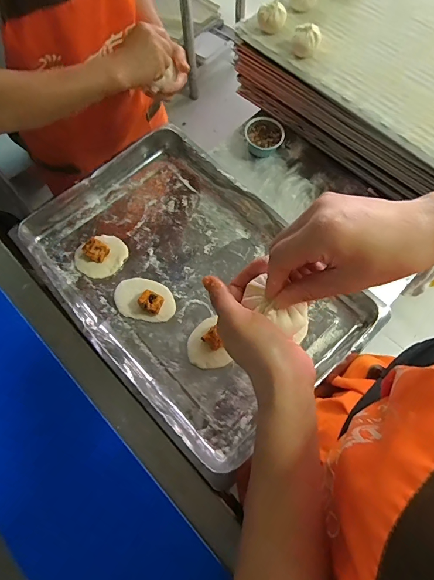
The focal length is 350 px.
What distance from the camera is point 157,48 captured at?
1.706ft

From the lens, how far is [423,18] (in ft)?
2.321

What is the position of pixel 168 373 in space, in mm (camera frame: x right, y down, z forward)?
(-82, 141, 590)

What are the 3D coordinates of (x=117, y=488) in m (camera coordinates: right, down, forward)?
(-0.187, 0.371, 0.644)

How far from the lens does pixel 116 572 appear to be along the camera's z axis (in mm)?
533

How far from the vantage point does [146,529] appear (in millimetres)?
615

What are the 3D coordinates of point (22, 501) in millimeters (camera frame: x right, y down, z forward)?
(-300, 326, 525)

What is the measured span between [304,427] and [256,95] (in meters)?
0.763

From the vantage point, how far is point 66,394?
70.2 cm

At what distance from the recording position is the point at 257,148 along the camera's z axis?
747mm

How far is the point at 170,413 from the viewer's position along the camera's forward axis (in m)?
0.556

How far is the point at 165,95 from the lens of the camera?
0.597m

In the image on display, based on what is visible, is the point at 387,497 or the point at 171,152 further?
the point at 171,152

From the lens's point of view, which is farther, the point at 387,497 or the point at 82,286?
the point at 82,286

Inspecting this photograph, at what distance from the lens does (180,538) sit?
635mm

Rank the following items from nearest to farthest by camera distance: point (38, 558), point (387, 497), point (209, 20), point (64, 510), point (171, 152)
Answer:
point (387, 497) → point (38, 558) → point (64, 510) → point (171, 152) → point (209, 20)

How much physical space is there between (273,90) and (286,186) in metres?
0.206

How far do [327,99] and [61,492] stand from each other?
0.843 metres

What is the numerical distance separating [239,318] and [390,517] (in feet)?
0.497

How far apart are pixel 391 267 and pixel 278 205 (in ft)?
1.679

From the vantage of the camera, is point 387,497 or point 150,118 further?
point 150,118

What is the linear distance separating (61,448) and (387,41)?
98.4 centimetres

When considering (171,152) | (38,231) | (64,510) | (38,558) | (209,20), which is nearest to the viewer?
(38,558)
